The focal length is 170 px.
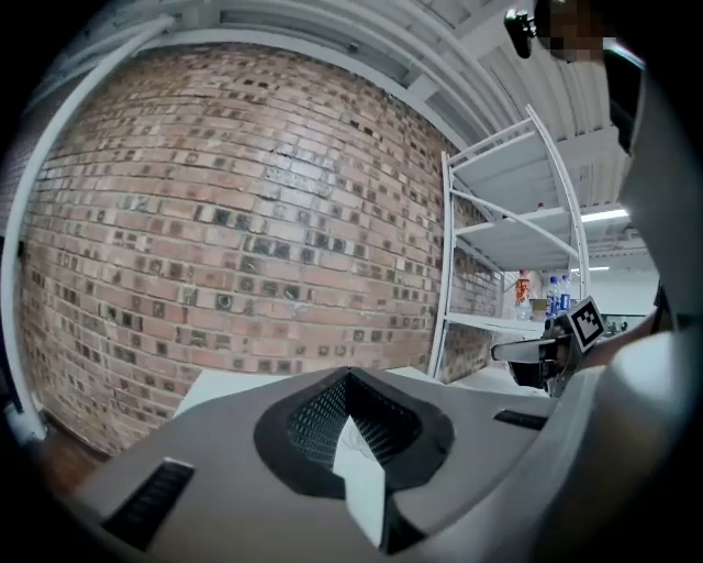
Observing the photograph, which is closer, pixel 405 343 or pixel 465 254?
pixel 405 343

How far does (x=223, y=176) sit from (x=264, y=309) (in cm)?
45.1

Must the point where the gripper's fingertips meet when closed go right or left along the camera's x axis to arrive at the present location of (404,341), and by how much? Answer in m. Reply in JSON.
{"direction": "right", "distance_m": 0.228}

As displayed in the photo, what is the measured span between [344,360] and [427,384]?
554 mm

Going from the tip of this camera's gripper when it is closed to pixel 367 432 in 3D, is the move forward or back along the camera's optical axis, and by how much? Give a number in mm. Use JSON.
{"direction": "back", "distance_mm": 36}

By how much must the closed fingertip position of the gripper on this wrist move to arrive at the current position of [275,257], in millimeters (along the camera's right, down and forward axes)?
(-245, -120, 371)

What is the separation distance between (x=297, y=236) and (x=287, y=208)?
4.02 inches

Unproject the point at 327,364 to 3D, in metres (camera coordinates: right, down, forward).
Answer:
(-0.086, 0.301, 0.545)

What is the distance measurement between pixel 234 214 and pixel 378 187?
0.562 meters

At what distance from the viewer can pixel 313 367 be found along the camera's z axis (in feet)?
1.713

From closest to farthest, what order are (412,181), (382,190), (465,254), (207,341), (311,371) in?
1. (207,341)
2. (311,371)
3. (382,190)
4. (412,181)
5. (465,254)

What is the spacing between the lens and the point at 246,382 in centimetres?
38.5

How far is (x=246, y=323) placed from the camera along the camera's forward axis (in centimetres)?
43.9

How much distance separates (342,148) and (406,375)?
978 mm

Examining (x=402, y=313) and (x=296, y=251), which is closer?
(x=296, y=251)

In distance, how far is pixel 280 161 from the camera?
0.482 meters

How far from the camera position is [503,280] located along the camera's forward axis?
118.4 cm

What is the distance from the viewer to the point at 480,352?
1084mm

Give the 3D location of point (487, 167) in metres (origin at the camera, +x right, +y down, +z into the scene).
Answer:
(0.776, -0.644, 0.688)

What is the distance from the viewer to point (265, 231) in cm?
46.8

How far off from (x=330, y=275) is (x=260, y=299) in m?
0.234

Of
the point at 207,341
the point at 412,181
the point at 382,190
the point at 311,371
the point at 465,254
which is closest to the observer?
the point at 207,341

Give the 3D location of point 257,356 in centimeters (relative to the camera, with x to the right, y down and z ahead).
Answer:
(-29.3, 24.0, 44.7)

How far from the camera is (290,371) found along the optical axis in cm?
48.8

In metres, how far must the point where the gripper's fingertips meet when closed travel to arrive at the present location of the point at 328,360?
0.503

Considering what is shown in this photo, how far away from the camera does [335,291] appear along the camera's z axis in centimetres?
56.5

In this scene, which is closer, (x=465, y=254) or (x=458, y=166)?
(x=458, y=166)
